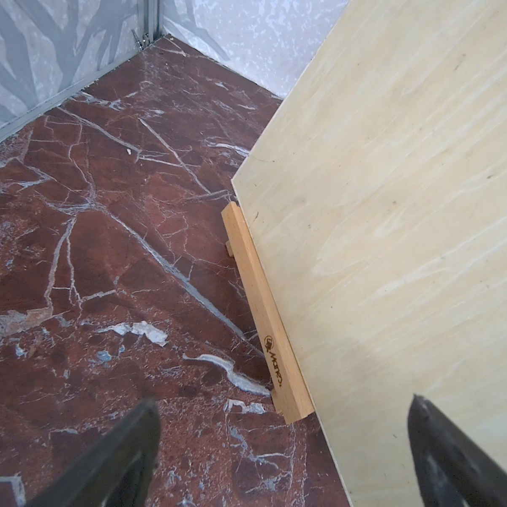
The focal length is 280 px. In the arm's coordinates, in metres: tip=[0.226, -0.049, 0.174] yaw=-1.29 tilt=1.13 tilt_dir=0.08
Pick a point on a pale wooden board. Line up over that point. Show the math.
Pale wooden board: pixel (290, 393)
Going straight down, the gripper lands at: (199, 444)
Error right in the image ~ 0.056 m
Error up in the image ~ 0.030 m
Image right, in the arm's axes = (cos(yaw), sin(yaw)) = (cos(-1.29), sin(-1.29)) = (0.277, -0.961)
Image up, in the arm's axes = (-sin(yaw), cos(yaw)) = (0.961, 0.277)
Move = error right * image right + error up * image up = 0.056 * (0.277, -0.961) + 0.030 * (0.961, 0.277) = (0.044, -0.046) m
Target = tip + move = (0.226, -0.049) + (0.044, -0.046) = (0.270, -0.095) m
Length of the move = sqrt(0.044**2 + (-0.046)**2) = 0.064 m
Lined up before the move (within 0.02 m)? 0.064 >= 0.02, so no
